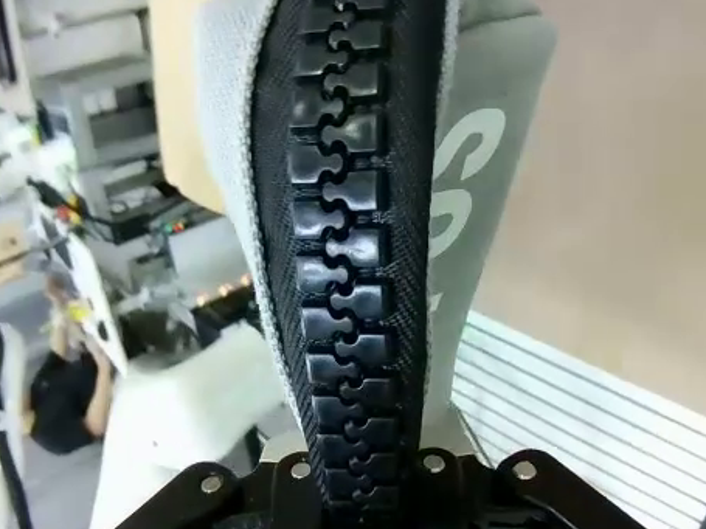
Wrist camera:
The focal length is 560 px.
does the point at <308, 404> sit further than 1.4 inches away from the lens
yes

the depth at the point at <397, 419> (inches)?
Close to 3.3 inches.

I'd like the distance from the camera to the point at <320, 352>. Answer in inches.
I'd estimate 3.1 inches.

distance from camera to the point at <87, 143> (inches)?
Roughly 75.4 inches from the viewpoint.

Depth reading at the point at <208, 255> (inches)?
Estimated at 97.2 inches.

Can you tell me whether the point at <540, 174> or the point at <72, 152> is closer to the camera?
The point at <540, 174> is closer to the camera.

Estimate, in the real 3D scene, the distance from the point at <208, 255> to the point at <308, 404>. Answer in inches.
About 97.2 inches.

